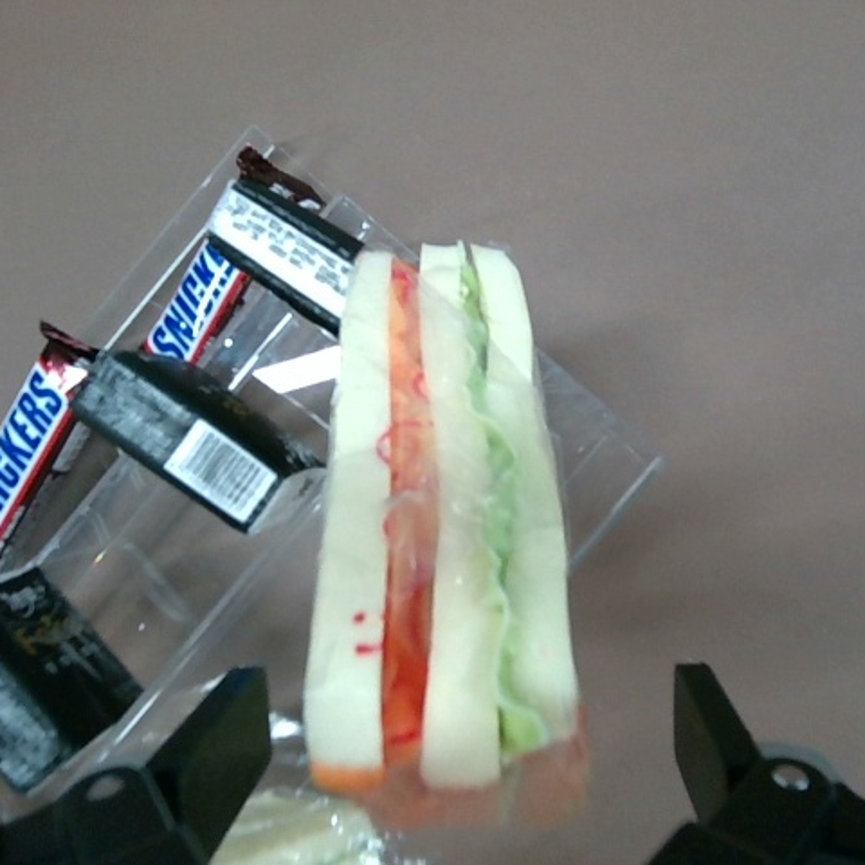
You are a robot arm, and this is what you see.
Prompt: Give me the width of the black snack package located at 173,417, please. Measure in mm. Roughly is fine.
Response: 40mm

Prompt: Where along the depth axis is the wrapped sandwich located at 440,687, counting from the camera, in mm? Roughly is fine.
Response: 123mm

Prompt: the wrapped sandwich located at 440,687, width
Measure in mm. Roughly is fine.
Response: 51mm

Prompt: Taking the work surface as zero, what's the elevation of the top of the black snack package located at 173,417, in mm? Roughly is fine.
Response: 136mm

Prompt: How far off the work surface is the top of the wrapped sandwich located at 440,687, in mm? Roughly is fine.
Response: 245mm

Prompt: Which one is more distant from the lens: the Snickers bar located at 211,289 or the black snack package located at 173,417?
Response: the Snickers bar

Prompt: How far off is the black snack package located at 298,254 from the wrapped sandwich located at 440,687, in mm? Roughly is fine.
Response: 165mm

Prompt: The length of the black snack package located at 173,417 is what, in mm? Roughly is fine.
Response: 81mm

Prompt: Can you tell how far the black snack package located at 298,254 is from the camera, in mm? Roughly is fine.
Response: 234mm

